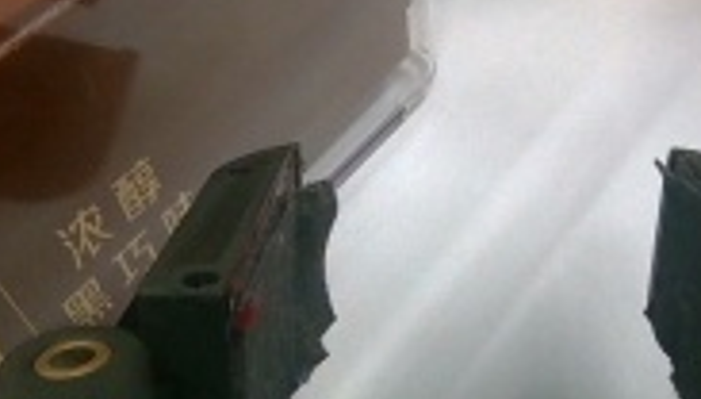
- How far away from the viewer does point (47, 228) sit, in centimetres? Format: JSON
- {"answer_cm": 10.4}
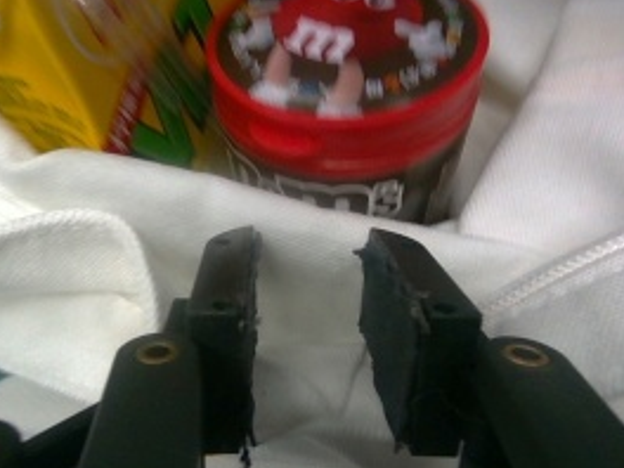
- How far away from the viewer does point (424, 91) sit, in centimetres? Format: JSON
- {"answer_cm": 10.7}
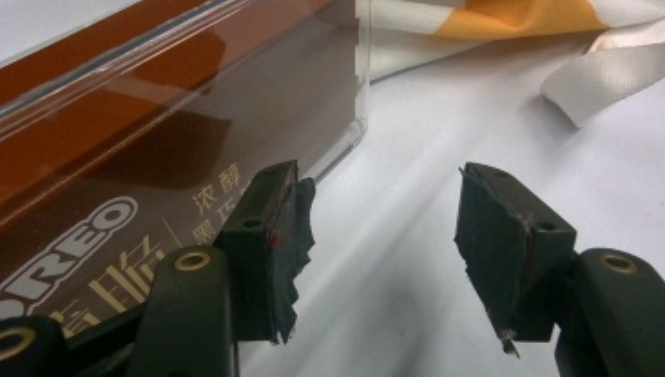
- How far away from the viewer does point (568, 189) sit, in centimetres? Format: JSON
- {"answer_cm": 14.4}
